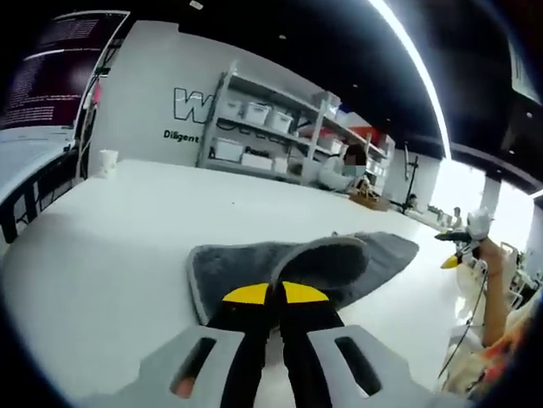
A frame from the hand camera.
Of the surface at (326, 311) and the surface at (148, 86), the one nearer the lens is the surface at (326, 311).
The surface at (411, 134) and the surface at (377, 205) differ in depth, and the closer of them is the surface at (377, 205).
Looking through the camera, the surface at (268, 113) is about 7.6 feet away.
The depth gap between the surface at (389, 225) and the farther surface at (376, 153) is 10.2 feet.
